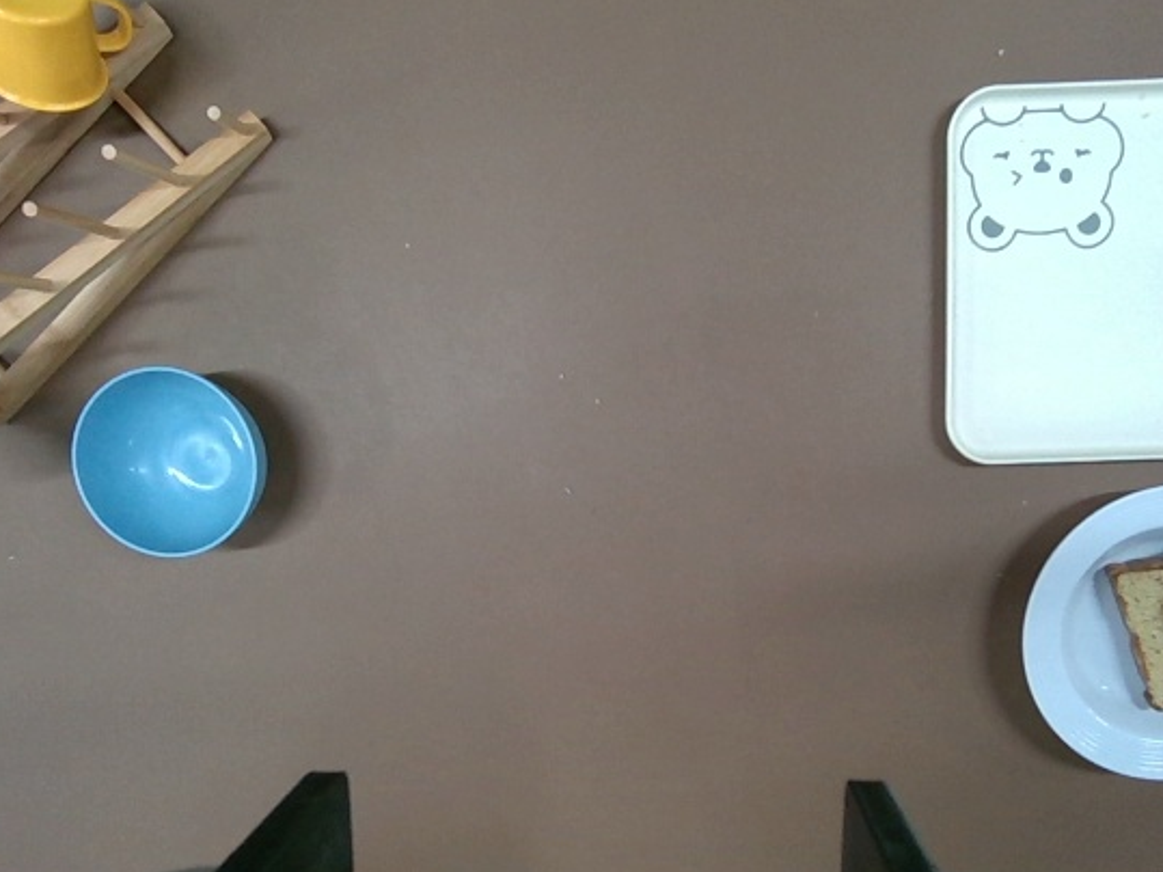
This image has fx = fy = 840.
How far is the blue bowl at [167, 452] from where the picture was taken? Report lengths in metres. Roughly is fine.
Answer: 0.62
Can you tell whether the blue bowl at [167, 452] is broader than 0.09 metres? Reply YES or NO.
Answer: YES.
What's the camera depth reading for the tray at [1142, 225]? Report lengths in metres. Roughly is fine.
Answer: 0.60
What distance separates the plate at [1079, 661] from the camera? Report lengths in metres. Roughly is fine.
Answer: 0.62
